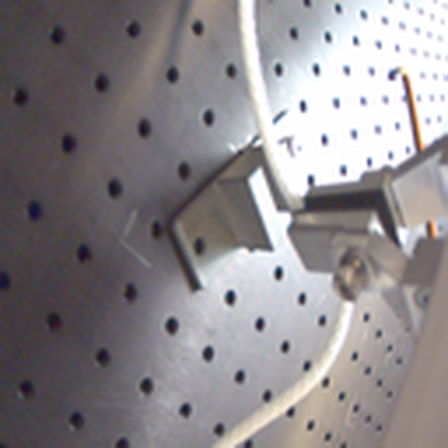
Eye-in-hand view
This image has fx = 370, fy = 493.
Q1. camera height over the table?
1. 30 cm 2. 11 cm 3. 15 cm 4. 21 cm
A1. 3.

